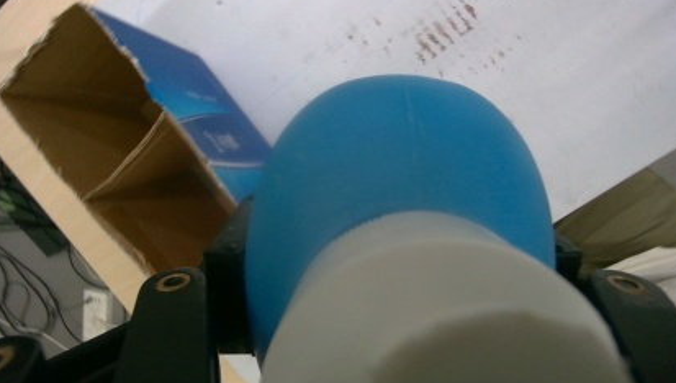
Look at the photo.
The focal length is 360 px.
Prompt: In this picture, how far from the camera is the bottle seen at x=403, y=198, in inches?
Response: 3.2

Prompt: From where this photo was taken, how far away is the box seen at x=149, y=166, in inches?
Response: 11.6

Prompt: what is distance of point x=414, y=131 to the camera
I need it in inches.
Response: 3.5

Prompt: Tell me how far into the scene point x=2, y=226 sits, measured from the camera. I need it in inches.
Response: 49.6

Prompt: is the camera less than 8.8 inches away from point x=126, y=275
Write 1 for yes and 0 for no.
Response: 0

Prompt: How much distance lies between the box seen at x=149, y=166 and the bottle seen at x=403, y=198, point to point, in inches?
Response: 10.8

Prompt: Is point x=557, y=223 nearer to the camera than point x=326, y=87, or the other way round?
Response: point x=326, y=87

